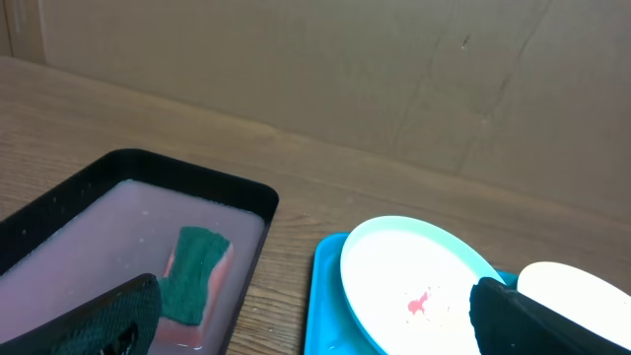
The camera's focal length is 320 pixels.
Tell me if the gripper is on the right or left side of the light blue plate at [414, 286] as shown in the photo. Answer: Left
The light blue plate at [414, 286] stays put; if you carried the sponge there, would you move it right or left across the image? Answer: Right
Picture the gripper moving 7 centimetres forward the way it points: would its fingertips end up past the sponge? Answer: No
